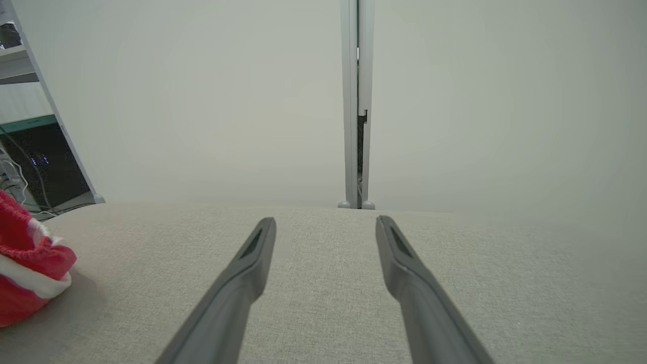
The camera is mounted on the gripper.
In this image, which is closer: the point at (226, 183) or the point at (246, 55)?
the point at (246, 55)
Which is closer: the point at (100, 186), the point at (159, 225)?
the point at (159, 225)
Distance of the point at (162, 124) from the lens, in inches?
30.2 inches
I'd like the distance from the camera to the point at (214, 24). Measure in inches.
24.2 inches
Report the depth value at the point at (566, 305). Measure in inches.
9.6 inches
How much is the distance from the point at (226, 183) to the point at (162, 124), in inches?
10.3 inches
Any idea how far the point at (214, 24) is from the point at (100, 186), in inches?
30.2 inches
What distance is there between the point at (159, 225) and the point at (566, 305), in inches?
22.5 inches
